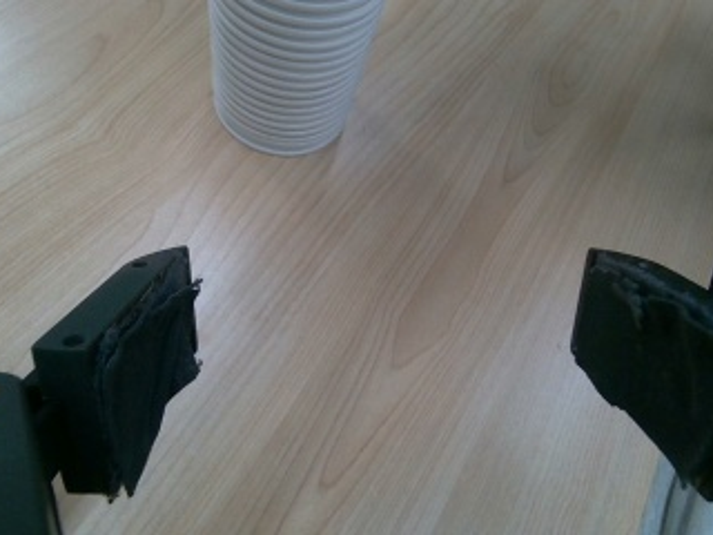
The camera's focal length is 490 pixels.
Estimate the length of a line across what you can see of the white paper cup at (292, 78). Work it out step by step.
True size ≈ 6.8 cm
Edge pixels: (215, 78), (359, 78)
Size in pixels = 359 − 215 = 144 px
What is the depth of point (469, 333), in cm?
23.1
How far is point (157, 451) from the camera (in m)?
0.18
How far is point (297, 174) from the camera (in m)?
0.25
